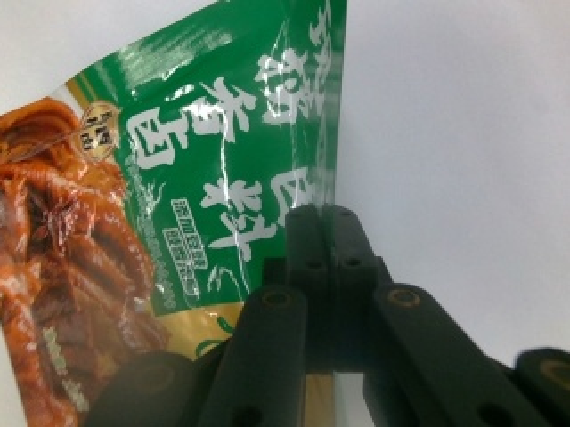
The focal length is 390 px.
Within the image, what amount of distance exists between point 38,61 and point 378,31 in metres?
0.153

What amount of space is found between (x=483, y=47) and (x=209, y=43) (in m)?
0.115

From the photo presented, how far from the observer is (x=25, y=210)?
0.165 m

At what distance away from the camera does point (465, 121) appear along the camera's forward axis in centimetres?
16.6

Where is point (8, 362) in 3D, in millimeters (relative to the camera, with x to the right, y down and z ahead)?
(-131, 71, 181)

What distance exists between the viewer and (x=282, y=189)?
15.5cm

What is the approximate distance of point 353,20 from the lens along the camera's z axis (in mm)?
167

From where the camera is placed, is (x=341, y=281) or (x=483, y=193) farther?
(x=483, y=193)

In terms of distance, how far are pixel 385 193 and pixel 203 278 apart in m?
0.086

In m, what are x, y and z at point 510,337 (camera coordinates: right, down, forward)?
(0.099, 0.054, 0.169)

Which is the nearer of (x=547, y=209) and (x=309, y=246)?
(x=309, y=246)

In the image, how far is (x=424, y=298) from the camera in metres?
0.074

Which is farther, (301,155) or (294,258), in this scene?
(301,155)

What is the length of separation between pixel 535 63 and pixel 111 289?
20.3 cm

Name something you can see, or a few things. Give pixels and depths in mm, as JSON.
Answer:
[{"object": "snack pouch", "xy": [202, 178], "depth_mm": 157}]

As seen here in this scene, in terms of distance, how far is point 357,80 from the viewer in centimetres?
16.8

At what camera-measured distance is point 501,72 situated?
6.44 inches

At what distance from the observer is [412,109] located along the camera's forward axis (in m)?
0.167
